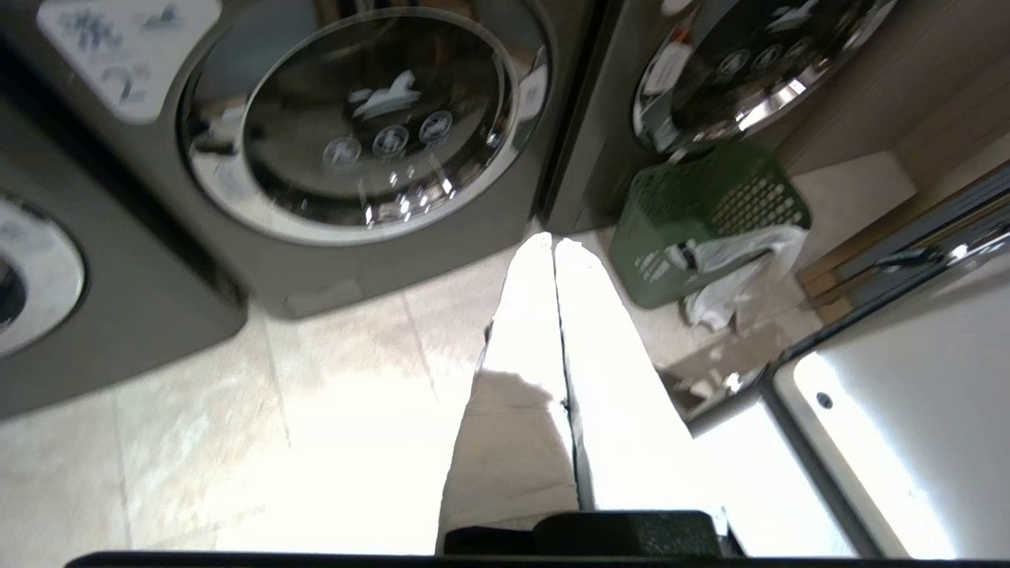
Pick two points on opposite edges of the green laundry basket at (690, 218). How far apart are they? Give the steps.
Real span ≈ 45.8 cm
Endpoints: (611, 261), (782, 170)
Span in pixels = √((782 − 611)² + (261 − 170)²) = 194 px
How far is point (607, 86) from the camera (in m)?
0.92
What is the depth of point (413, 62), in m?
0.71
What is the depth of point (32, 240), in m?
0.72
